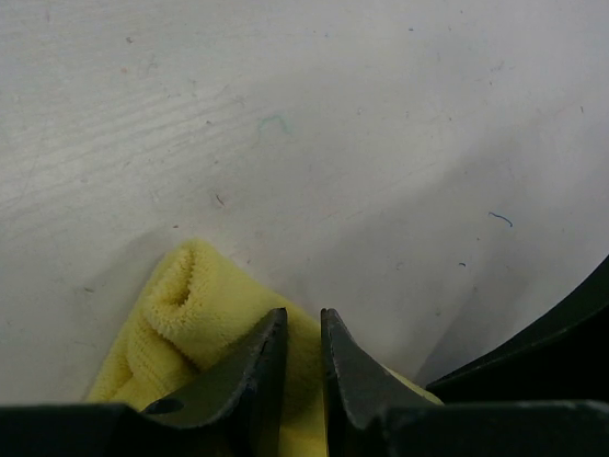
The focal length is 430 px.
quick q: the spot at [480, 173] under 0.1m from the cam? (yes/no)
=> no
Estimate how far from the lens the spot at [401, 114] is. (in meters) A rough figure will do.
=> 0.20
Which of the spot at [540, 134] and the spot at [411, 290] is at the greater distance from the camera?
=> spot at [540, 134]
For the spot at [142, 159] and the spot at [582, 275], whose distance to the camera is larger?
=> spot at [582, 275]
